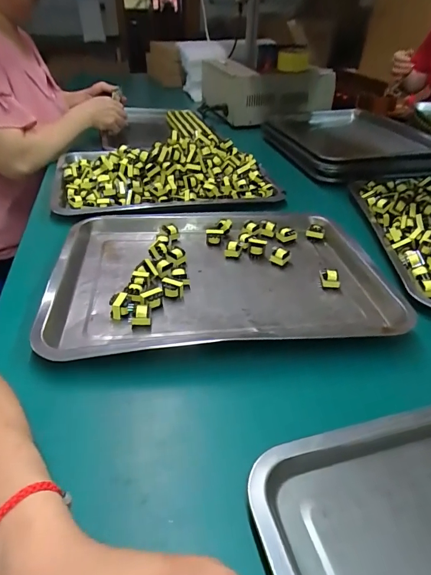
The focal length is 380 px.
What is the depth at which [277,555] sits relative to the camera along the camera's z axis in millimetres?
231

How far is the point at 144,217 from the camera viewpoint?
572 millimetres

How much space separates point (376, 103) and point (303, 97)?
23.3 centimetres

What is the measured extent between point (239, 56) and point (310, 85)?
0.505 meters

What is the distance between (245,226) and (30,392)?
1.162 feet

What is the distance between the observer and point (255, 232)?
1.833 feet

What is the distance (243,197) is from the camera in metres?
0.648

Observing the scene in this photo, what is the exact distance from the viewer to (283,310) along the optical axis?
0.434m

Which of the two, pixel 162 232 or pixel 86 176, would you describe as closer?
pixel 162 232

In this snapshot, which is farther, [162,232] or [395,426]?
[162,232]

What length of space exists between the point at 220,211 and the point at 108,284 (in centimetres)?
21.9

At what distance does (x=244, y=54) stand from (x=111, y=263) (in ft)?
4.145

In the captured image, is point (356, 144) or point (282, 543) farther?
point (356, 144)

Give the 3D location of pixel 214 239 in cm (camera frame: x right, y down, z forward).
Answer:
(-0.1, -6.8, 54.3)

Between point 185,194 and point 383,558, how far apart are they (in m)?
0.526

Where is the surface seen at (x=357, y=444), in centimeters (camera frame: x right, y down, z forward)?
(10.9, 12.0, 29.3)

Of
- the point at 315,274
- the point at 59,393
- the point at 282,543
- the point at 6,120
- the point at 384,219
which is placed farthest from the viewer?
the point at 6,120

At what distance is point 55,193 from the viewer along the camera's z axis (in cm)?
65.5

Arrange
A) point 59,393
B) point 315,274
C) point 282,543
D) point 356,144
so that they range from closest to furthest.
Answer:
point 282,543 < point 59,393 < point 315,274 < point 356,144

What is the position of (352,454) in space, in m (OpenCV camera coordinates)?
(0.104, 0.127, 0.290)

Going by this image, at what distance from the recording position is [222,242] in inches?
21.51

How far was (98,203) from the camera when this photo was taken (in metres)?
0.598

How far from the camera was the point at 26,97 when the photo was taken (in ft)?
2.616
